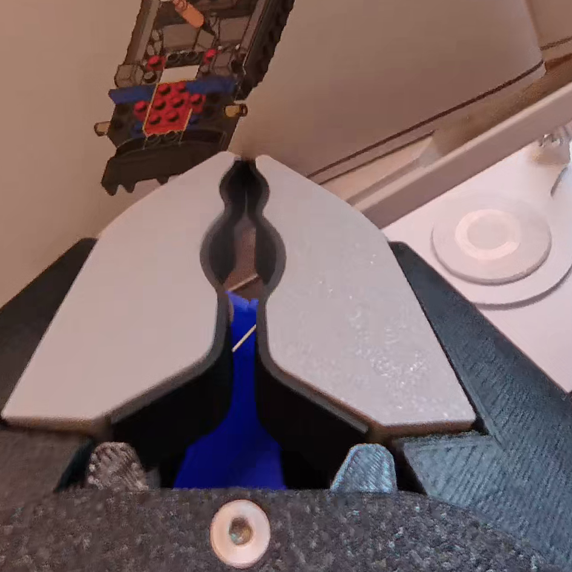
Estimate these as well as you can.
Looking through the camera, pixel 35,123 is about 110mm away.
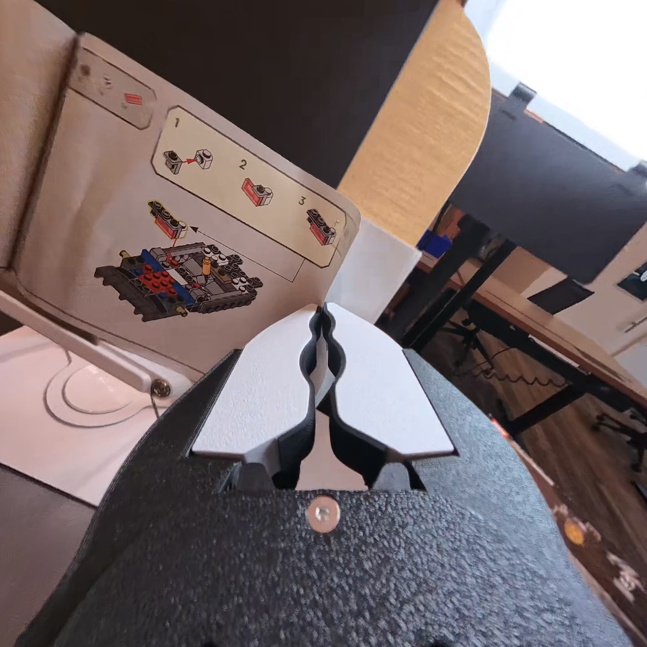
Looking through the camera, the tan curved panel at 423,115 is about 121mm away.
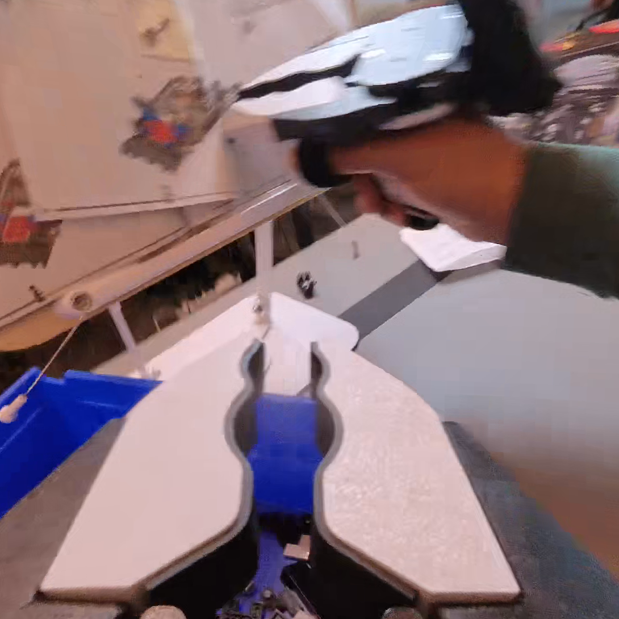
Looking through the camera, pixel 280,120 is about 267mm away.
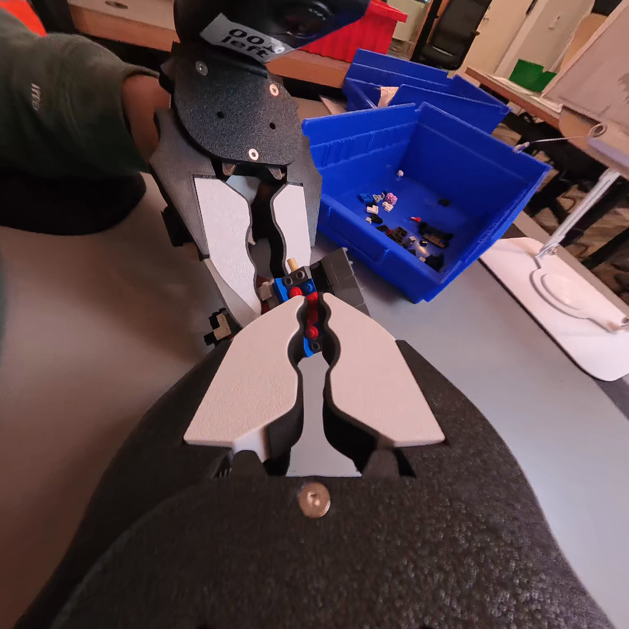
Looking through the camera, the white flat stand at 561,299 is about 344mm away.
